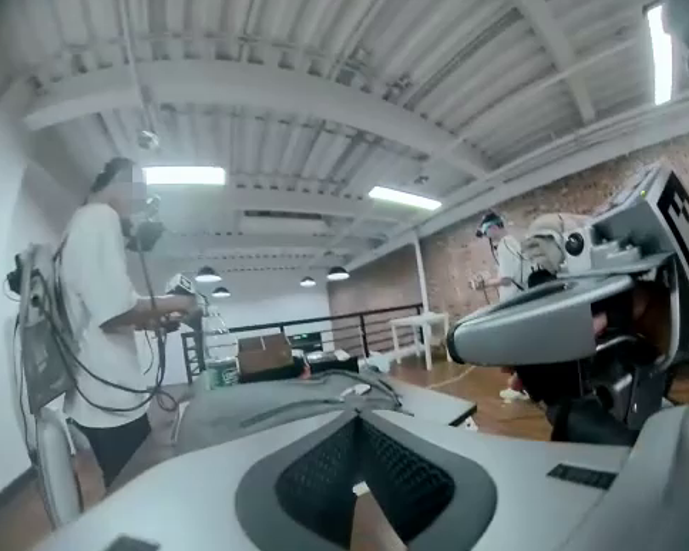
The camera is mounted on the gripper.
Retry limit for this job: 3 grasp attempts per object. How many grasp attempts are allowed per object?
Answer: 3 grasp attempts
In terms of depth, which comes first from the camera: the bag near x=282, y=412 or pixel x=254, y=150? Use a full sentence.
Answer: Between the bag near x=282, y=412 and pixel x=254, y=150, the lens is nearest to the bag near x=282, y=412.
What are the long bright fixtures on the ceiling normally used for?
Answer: They are used to light up the room.
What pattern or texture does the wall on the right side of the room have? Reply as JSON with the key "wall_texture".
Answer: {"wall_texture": "brick"}
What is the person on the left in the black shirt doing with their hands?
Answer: The person on the left is wearing a white shirt, not a black one, and is holding a device in front of them.
